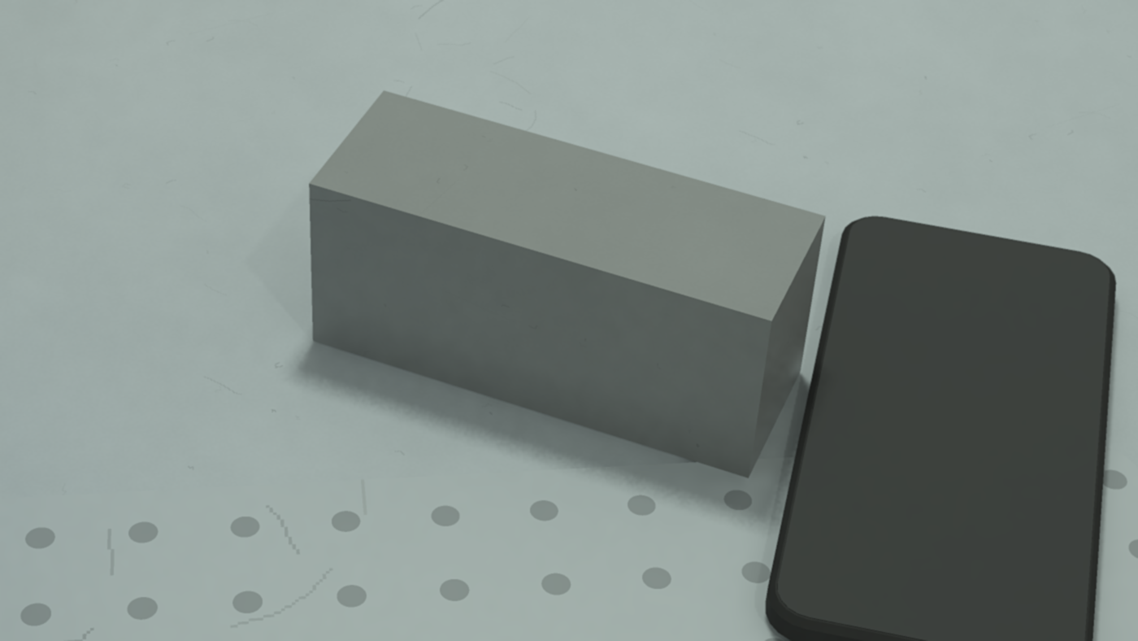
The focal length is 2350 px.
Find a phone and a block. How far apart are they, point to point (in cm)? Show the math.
Phone: pixel (949, 443), depth ≈ 54.5 cm
Block: pixel (562, 279), depth ≈ 52.8 cm
Difference in the image plane ≈ 9.7 cm
Depth difference = 54.5 - 52.8 = 1.7 cm
Distance = sqrt(difference in the image plane^2 + depth difference^2) = sqrt(9.7^2 + 1.7^2) = 9.8 cm
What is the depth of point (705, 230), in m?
0.535
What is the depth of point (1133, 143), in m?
0.652
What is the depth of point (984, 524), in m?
0.526
